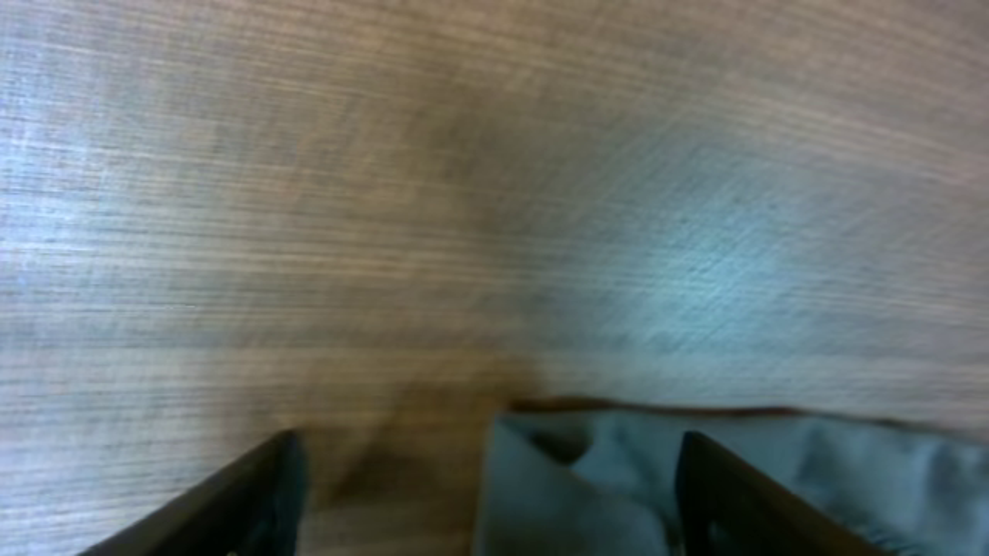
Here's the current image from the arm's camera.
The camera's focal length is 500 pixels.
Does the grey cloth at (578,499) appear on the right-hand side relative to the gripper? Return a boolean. true
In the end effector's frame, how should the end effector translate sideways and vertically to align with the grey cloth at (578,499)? You'd move 2.0 cm to the right and 2.5 cm down.
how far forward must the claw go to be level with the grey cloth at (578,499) 1.1 cm in the pointing direction.
